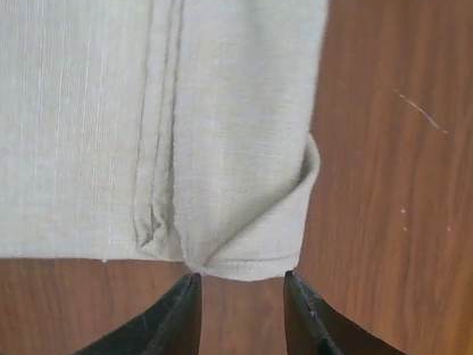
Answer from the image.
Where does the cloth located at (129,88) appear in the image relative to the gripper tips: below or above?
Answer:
above
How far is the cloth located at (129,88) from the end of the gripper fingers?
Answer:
11.7 cm
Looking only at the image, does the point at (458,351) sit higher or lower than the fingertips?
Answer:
lower
